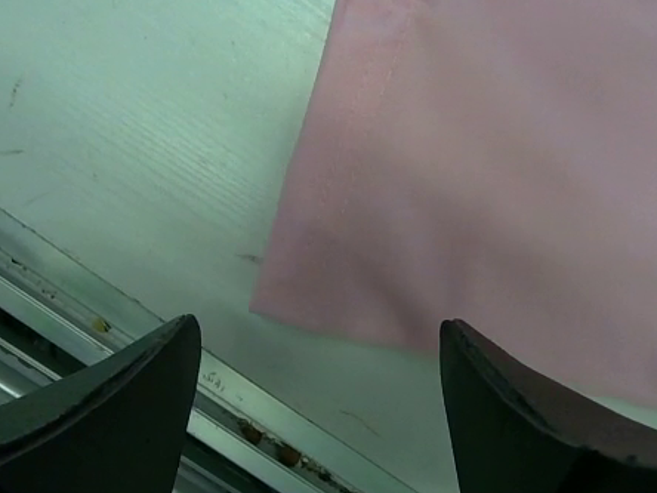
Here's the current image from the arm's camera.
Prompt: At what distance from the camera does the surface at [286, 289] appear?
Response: 18.4 cm.

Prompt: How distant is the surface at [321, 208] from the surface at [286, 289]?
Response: 2.8 cm.

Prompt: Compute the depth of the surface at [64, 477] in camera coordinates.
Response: 7.7 cm.

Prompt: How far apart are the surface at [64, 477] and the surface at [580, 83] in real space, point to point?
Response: 15.9 cm.

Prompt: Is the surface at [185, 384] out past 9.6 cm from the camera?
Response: Yep.

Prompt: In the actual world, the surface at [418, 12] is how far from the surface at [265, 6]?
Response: 4.3 cm.

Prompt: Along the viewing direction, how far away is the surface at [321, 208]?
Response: 17.8 cm.

